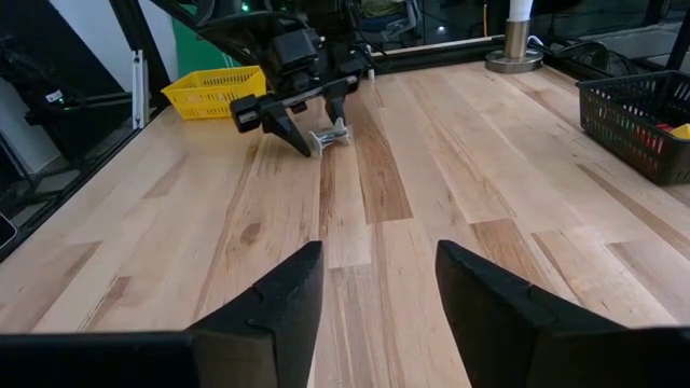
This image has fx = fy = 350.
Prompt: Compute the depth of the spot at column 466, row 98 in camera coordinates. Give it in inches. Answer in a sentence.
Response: It's about 21.3 in away.

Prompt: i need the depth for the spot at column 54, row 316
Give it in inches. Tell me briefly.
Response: About 10.9 in.

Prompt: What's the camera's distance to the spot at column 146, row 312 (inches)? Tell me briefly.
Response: Maybe 10.6 in.

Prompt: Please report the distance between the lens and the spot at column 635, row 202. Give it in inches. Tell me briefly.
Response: Around 11.9 in.

